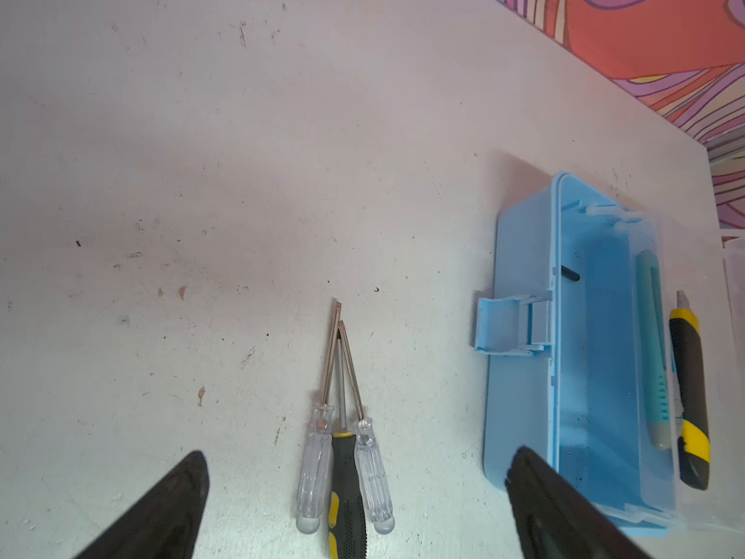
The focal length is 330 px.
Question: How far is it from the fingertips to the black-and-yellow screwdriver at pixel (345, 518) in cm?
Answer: about 14.9 cm

